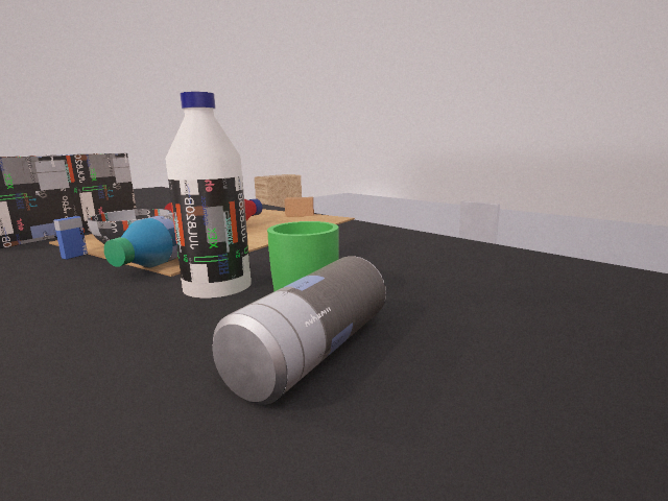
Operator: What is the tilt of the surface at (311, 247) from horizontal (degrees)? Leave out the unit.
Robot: 89
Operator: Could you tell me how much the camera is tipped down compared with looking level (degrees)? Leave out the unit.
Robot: 15
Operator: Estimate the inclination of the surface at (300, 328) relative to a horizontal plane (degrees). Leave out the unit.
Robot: 55
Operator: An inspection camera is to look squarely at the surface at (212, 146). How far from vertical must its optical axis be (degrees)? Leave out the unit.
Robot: 60
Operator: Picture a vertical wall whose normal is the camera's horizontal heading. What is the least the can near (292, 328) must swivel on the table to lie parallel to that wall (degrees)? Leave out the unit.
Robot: 59
